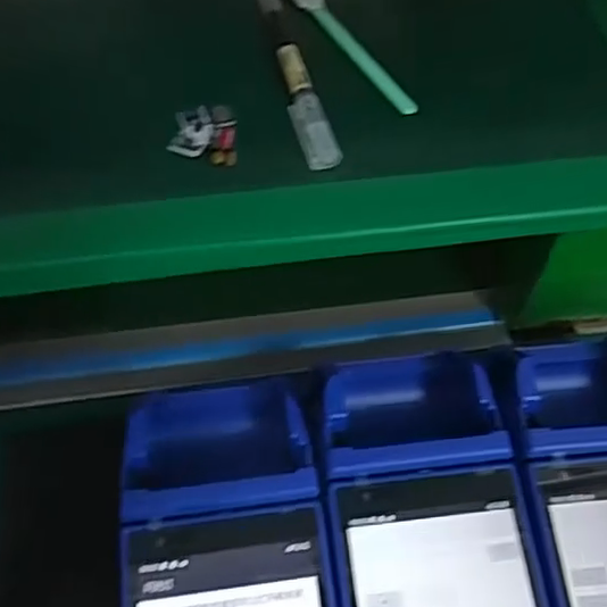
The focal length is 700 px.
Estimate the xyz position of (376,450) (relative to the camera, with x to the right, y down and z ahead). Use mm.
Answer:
(31, 62, 295)

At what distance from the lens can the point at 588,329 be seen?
0.40 m

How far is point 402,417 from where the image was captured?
34.9 cm

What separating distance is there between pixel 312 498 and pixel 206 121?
0.589ft

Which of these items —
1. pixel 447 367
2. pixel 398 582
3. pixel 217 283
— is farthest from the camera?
pixel 217 283

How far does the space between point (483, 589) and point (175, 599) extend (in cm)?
12.0

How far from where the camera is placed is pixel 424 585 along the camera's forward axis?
0.28 m

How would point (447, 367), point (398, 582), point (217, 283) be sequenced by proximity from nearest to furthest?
point (398, 582) < point (447, 367) < point (217, 283)

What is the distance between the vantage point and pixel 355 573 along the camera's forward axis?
0.28 m

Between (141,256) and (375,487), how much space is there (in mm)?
146

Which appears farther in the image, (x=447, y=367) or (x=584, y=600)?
(x=447, y=367)

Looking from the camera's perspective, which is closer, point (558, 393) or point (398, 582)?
point (398, 582)

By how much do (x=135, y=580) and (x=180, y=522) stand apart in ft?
0.09

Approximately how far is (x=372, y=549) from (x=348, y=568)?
12mm

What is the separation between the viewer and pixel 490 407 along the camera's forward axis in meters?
0.30

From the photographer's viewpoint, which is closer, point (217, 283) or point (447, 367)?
point (447, 367)

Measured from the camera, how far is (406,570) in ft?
0.91

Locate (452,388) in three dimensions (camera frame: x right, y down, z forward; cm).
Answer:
(7.4, 4.2, 34.7)

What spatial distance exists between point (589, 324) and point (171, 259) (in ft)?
0.78

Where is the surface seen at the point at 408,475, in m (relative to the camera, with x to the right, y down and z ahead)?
(0.044, 0.072, 0.294)

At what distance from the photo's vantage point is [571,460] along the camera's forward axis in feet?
0.97

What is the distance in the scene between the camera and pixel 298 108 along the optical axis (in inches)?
13.15

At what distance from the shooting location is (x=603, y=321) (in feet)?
1.32
